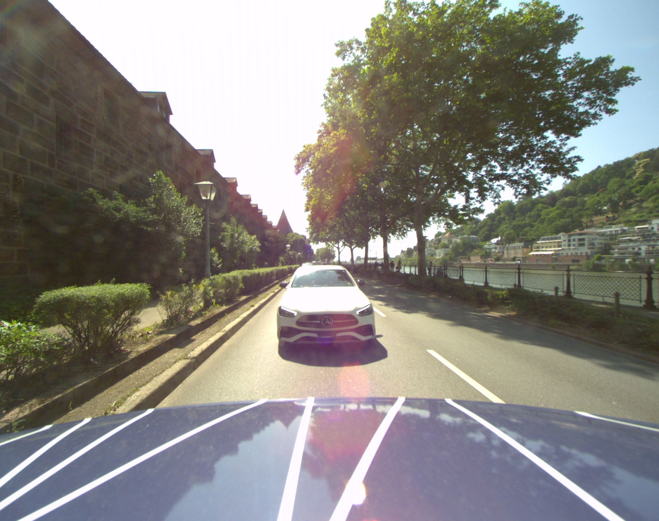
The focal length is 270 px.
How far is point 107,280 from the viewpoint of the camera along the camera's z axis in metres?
7.88

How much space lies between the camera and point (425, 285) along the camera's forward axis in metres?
14.3

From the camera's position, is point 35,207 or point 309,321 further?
point 35,207

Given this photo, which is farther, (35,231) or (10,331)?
(35,231)

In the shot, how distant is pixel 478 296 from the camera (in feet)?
32.8

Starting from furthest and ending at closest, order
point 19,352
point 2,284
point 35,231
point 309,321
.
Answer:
point 35,231, point 2,284, point 309,321, point 19,352

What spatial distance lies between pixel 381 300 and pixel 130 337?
9.63 meters

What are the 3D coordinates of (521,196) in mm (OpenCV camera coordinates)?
(13166, -4430, 19554)

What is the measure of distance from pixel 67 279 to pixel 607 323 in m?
14.2

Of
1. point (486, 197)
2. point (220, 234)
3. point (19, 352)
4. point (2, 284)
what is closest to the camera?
point (19, 352)

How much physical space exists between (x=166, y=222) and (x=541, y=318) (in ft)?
41.6

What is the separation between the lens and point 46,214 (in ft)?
23.9

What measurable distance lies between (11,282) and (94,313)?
6612mm

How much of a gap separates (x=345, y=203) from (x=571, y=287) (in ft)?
102

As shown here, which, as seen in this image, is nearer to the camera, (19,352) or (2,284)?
(19,352)

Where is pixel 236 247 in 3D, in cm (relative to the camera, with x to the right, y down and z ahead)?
(-680, -94, 1900)

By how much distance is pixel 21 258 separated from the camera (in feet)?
21.7

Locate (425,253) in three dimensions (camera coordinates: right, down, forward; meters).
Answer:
(7.01, -0.50, 20.25)

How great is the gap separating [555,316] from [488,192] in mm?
18462

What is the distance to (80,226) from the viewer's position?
7.44 meters

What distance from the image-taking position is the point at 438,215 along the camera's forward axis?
32139 millimetres

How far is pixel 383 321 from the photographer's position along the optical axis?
7526mm

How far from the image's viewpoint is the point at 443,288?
1258cm
